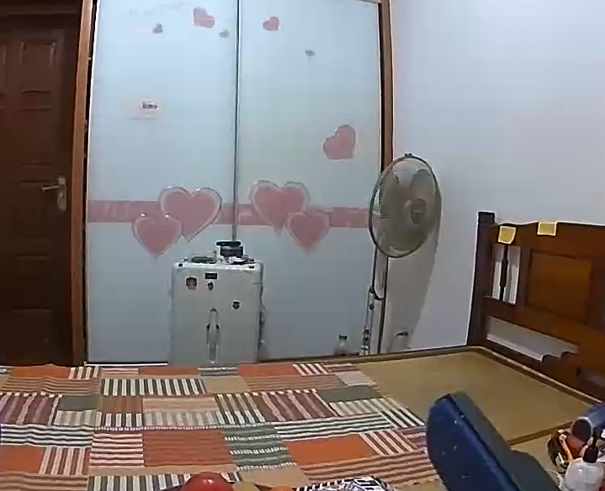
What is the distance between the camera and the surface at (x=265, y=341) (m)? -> Estimated at 2.472 m.
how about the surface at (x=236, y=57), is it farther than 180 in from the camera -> No
